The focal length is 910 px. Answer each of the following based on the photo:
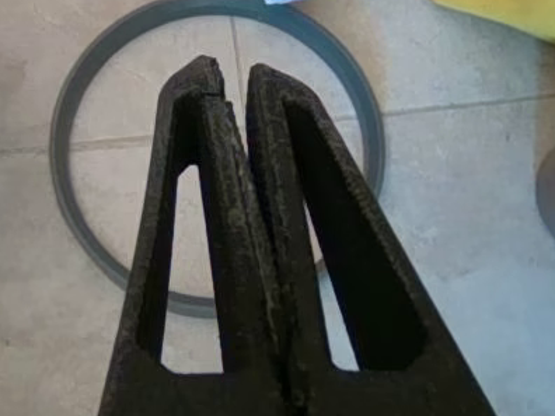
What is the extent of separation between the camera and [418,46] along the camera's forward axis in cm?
71.7

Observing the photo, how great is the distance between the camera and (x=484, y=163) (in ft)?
2.32

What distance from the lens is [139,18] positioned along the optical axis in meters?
0.70

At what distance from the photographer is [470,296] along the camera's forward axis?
27.04 inches

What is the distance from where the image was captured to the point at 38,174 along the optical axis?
671 millimetres

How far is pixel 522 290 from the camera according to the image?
2.274ft

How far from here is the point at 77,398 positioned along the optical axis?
64.3cm

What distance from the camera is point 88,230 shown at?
0.66 metres

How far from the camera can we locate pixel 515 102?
0.72 meters
